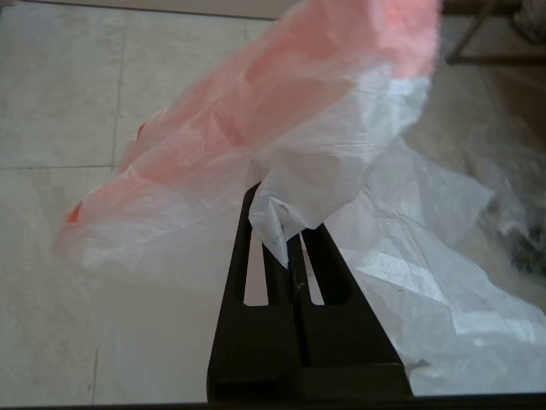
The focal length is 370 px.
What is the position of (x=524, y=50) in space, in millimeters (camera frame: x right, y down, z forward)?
(722, -445, 1123)

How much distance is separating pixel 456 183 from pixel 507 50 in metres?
0.625

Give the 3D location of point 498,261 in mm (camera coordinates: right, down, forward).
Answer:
(448, 113, 770)

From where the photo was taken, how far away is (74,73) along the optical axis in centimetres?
84.0

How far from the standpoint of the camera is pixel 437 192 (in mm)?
744

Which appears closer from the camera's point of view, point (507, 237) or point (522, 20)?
point (507, 237)

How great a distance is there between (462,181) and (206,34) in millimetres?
717

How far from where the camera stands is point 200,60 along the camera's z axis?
929mm

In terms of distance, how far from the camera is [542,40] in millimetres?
1132

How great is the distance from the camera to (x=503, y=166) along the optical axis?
0.766 meters

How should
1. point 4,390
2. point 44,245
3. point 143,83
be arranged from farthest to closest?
point 143,83, point 44,245, point 4,390

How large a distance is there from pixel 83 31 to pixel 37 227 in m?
0.529

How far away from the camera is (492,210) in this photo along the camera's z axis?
751 mm

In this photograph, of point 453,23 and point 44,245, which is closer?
point 44,245

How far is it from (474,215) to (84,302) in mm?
732

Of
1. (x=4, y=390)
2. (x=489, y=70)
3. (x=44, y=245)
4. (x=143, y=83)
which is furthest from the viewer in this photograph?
(x=489, y=70)

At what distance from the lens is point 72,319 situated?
612 millimetres

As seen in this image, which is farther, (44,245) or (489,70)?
(489,70)

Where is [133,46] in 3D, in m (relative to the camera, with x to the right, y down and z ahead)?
(-0.352, -0.399, 0.906)

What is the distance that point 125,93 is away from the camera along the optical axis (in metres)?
0.840

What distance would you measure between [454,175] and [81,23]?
953 millimetres

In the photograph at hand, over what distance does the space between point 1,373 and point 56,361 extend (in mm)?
87

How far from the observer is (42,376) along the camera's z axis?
1.860 ft
